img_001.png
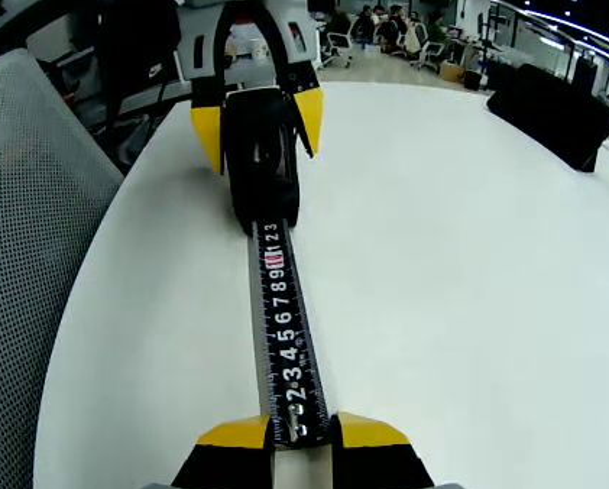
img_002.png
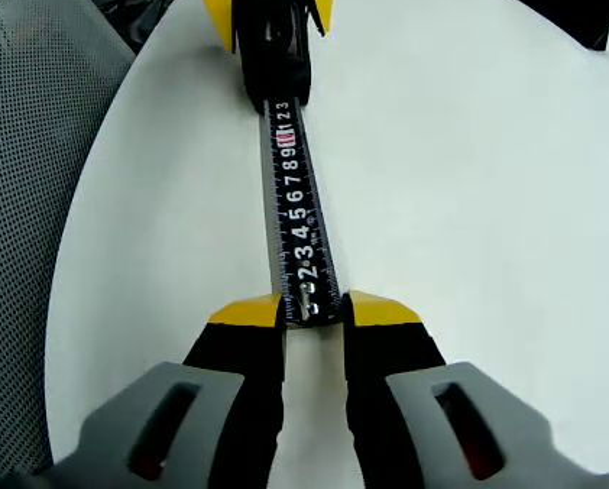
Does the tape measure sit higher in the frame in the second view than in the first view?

Yes.

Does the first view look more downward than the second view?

No.

